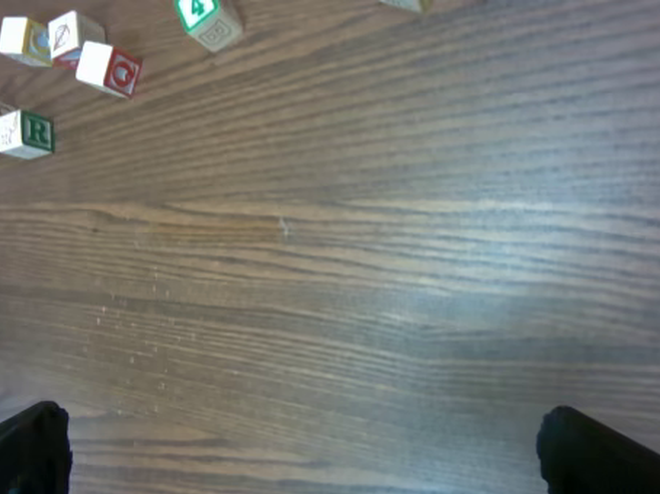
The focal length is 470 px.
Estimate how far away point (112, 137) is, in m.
0.374
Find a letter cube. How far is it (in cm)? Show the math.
Position in the image: (23, 130)
Edges: (25, 111), (25, 157)
Span in the image = 157 - 111 = 46 px
Physical span: about 3.7 cm
Depth = focal length * physical span / span in the image = 470 * 3.7 / 46 = 37.8 cm
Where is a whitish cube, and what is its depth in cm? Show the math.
Position in the image: (221, 31)
Edges: (183, 26), (242, 26)
Span in the image = 242 - 183 = 59 px
Physical span: about 3.9 cm
Depth = focal length * physical span / span in the image = 470 * 3.9 / 59 = 31.1 cm
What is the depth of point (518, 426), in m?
0.249
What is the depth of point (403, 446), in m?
0.272
